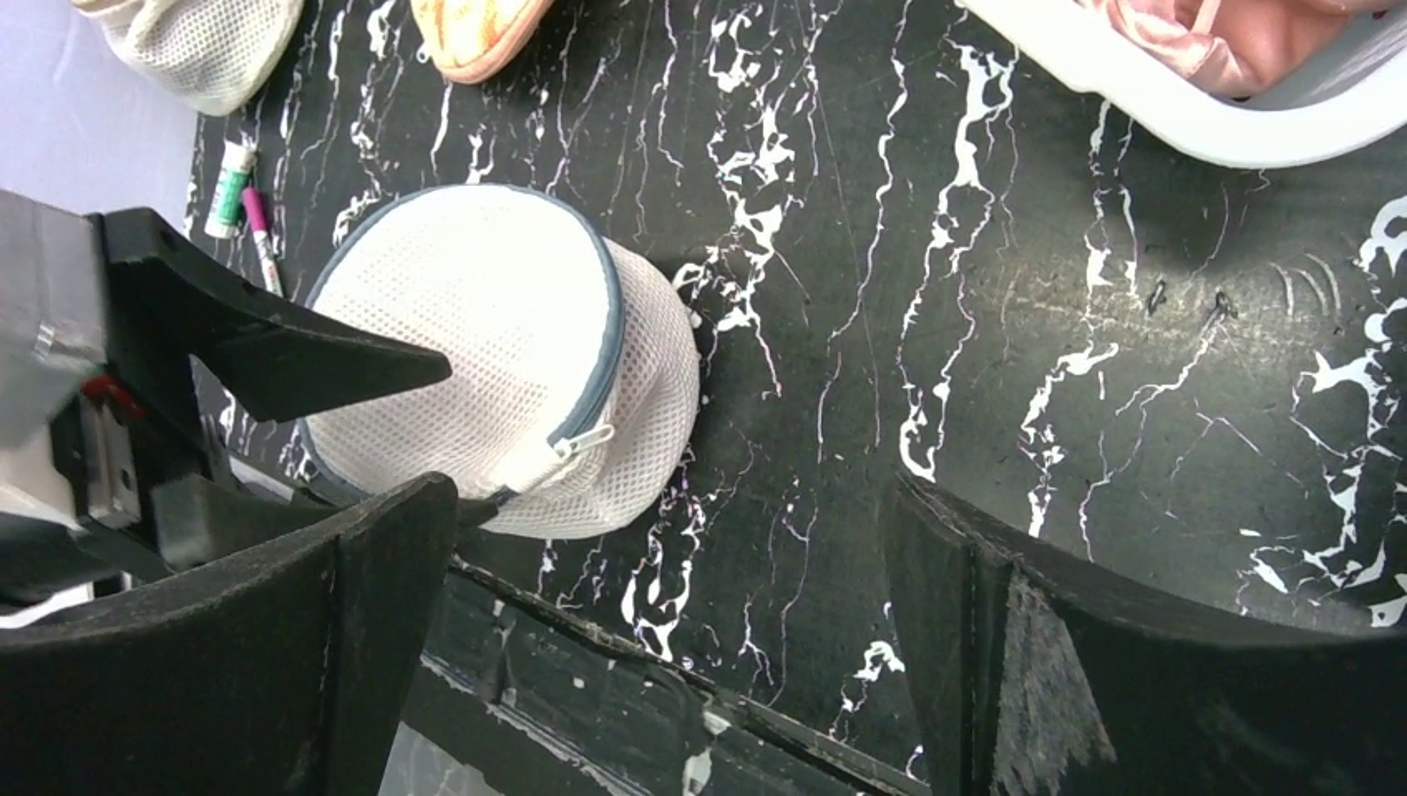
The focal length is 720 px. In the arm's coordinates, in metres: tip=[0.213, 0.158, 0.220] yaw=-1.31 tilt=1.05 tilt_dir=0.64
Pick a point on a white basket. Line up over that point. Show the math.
White basket: pixel (1331, 108)
Spot straight below the gripper: (924, 464)
Gap right in the image ≈ 0.128 m
Gap up in the image ≈ 0.091 m
Image right, in the arm's axes = (cos(yaw), sin(yaw)) = (cos(-1.31), sin(-1.31)) = (0.258, -0.966)
Image up, in the arm's axes = (-sin(yaw), cos(yaw)) = (0.966, 0.258)
Move = gap right · image right + gap up · image up = 0.128 · (0.258, -0.966) + 0.091 · (0.966, 0.258) = (0.121, -0.100) m
Target = tip + move = (0.213, 0.158) + (0.121, -0.100) = (0.334, 0.058) m
Length of the move = √(0.121² + (-0.100)²) = 0.157 m
Lined up already (within 0.02 m)? 0.157 ≥ 0.02, so no
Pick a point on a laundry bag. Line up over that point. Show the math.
Laundry bag: pixel (477, 272)
Spot straight below the gripper: (924, 464)
Gap right in the image ≈ -0.172 m
Gap up in the image ≈ 0.088 m
Image right, in the arm's axes = (cos(yaw), sin(yaw)) = (cos(-1.31), sin(-1.31)) = (0.258, -0.966)
Image up, in the arm's axes = (-sin(yaw), cos(yaw)) = (0.966, 0.258)
Move = gap right · image right + gap up · image up = -0.172 · (0.258, -0.966) + 0.088 · (0.966, 0.258) = (0.041, 0.189) m
Target = tip + move = (0.213, 0.158) + (0.041, 0.189) = (0.254, 0.347) m
Length of the move = √(0.041² + 0.189²) = 0.193 m
Lined up already (within 0.02 m)? 0.193 ≥ 0.02, so no
